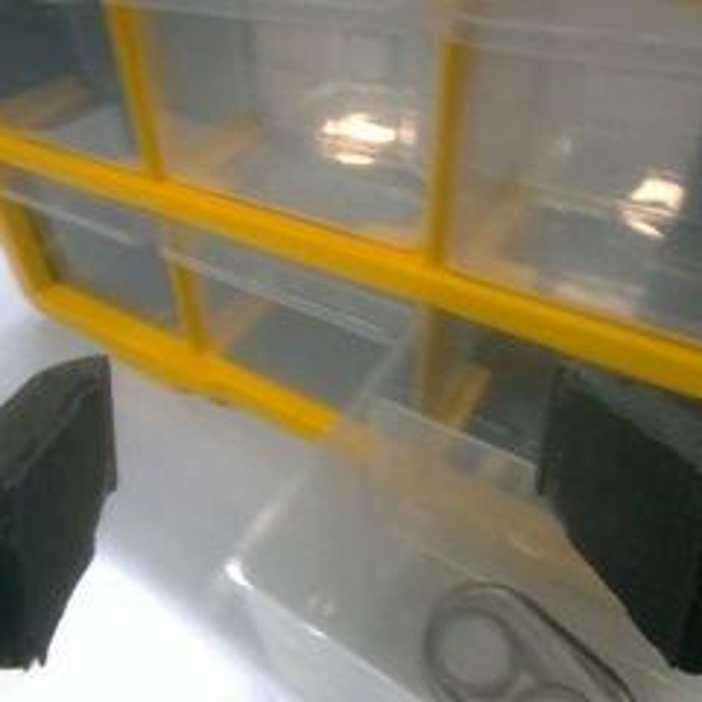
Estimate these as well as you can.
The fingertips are 16 cm off the table.
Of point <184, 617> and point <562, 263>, point <562, 263> is higher.
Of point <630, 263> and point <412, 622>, point <412, 622> is lower.
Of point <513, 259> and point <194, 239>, point <194, 239> is lower.
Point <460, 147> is 16 cm above the table.
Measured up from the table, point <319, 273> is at 11 cm.
